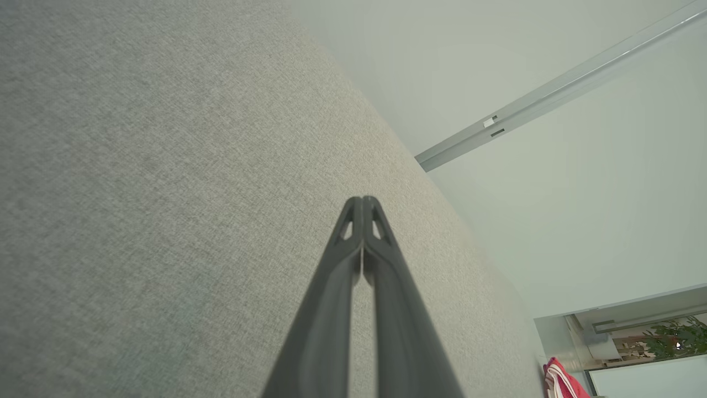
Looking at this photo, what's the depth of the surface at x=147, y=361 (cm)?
11.3 cm.
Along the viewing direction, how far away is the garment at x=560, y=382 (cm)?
46.9 cm.
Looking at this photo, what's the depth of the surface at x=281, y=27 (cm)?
30.9 cm.
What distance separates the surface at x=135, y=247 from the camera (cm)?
12.3 cm.
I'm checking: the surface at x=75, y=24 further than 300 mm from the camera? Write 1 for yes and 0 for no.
0
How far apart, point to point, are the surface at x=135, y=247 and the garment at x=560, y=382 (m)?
0.678 m.
